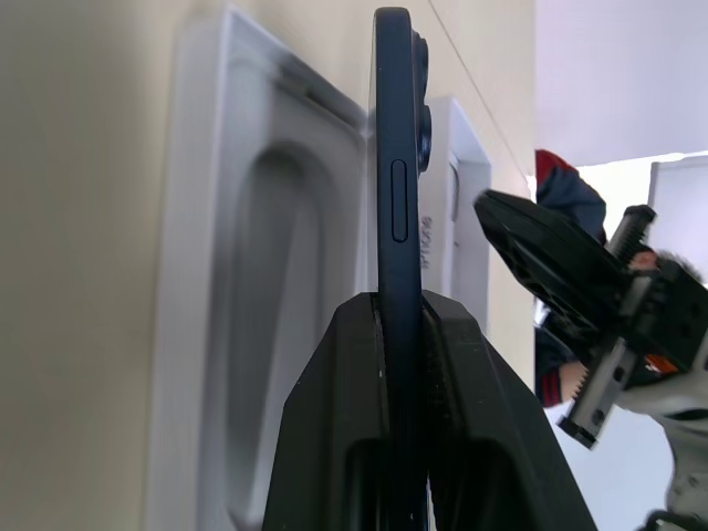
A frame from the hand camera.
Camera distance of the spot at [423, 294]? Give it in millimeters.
I'd estimate 90 mm.
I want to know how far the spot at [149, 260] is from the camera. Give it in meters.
0.122 m from the camera.
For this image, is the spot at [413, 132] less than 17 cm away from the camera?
Yes.
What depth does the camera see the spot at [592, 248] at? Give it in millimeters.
I'd say 181 mm.
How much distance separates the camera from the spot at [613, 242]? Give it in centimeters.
Close to 20.6 cm.
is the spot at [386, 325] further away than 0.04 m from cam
Yes.
